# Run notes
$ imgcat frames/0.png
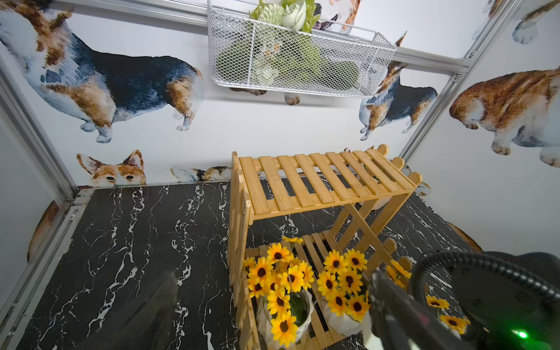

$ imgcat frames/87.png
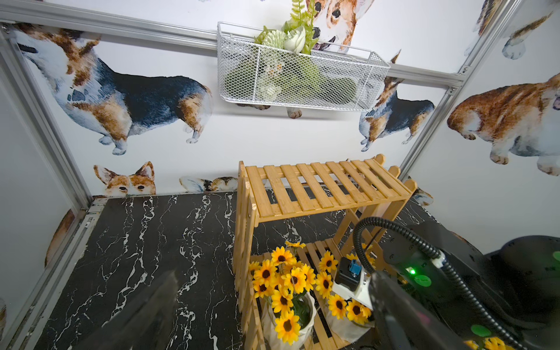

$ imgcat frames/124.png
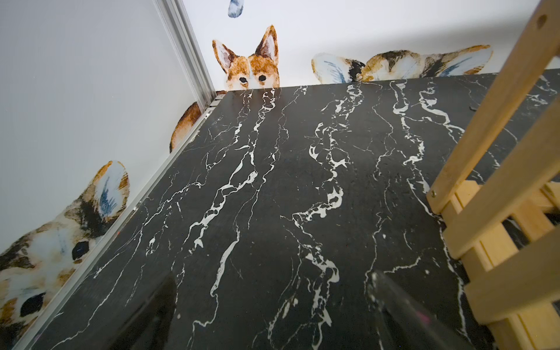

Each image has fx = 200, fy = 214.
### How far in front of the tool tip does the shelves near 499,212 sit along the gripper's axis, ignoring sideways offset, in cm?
3.0 cm ahead.

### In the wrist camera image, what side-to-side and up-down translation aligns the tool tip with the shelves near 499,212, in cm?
About 13.3 cm right and 1.6 cm up.

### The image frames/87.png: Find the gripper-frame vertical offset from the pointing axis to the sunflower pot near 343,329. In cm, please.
Estimate: 32.2 cm down.

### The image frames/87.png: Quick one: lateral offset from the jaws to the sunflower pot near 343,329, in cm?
13.0 cm right, roughly.

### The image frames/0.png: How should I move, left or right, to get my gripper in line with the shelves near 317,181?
Right, I think.

